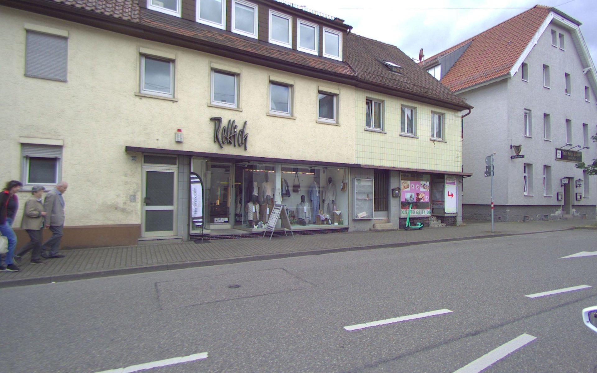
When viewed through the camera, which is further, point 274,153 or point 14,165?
point 274,153

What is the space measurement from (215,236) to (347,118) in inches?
264

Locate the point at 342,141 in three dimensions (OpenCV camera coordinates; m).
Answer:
(1.64, -1.80, 12.15)

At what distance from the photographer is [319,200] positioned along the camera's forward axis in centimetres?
1325

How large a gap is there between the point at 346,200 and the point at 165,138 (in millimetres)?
6835

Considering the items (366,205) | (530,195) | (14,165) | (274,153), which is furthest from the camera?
(530,195)

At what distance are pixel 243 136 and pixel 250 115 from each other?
0.79m

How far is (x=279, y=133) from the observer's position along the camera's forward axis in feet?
35.5

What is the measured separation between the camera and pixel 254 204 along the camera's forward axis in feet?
35.4

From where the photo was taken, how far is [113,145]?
8406 mm

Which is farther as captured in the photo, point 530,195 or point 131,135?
point 530,195

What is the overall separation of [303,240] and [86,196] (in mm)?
6022

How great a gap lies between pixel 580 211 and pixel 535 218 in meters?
7.94

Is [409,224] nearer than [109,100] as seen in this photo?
No

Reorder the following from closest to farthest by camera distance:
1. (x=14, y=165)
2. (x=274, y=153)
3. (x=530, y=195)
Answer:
(x=14, y=165) < (x=274, y=153) < (x=530, y=195)

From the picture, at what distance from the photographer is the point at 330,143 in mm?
11882

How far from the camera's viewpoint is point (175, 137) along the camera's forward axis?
9.18 meters

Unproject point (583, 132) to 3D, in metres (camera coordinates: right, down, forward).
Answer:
(20.17, -3.88, 21.87)

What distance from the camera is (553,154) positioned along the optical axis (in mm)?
19668

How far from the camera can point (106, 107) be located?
8364mm

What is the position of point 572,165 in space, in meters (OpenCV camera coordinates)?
(18.58, -1.50, 20.95)

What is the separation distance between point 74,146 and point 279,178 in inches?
256

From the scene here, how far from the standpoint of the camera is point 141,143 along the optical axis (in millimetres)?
8349
